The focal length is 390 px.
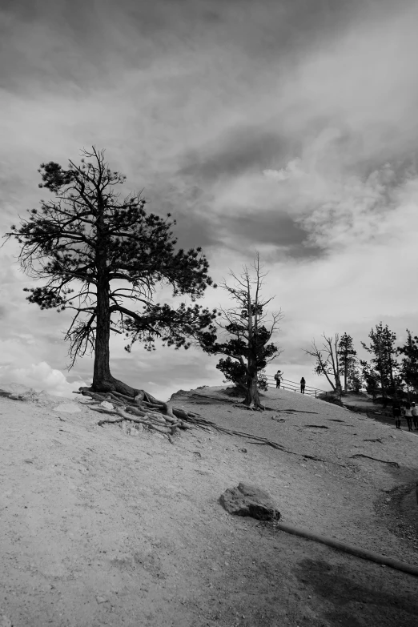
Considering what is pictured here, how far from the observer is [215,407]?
84.9 feet

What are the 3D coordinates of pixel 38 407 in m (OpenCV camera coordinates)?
(-5.23, 2.90, 11.94)

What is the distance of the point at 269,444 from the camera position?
1625 cm

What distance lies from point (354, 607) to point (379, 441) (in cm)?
1501

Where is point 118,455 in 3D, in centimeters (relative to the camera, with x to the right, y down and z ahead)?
(-229, 361, 988)

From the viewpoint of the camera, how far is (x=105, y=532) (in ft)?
20.8

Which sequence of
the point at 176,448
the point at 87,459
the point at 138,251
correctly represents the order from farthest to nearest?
1. the point at 138,251
2. the point at 176,448
3. the point at 87,459

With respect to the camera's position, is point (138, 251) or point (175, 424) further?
point (138, 251)

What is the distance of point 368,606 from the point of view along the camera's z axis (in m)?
5.53

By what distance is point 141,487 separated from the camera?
27.7 feet

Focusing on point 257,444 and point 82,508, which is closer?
point 82,508

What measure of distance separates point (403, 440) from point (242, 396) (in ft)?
46.3

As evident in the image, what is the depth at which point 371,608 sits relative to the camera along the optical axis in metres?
5.48

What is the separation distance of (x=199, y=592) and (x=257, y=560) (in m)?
1.55

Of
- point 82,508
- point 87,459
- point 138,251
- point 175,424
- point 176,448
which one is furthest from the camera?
point 138,251

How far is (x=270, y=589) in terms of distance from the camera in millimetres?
5840

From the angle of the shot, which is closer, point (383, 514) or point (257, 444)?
point (383, 514)

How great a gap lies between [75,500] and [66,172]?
14517 millimetres

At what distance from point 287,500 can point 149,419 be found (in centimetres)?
597

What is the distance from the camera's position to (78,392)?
53.5 feet

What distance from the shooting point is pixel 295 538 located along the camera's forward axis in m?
7.73

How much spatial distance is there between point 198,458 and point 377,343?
42074mm

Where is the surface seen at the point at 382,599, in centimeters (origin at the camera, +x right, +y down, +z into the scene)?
(255, 421, 572)
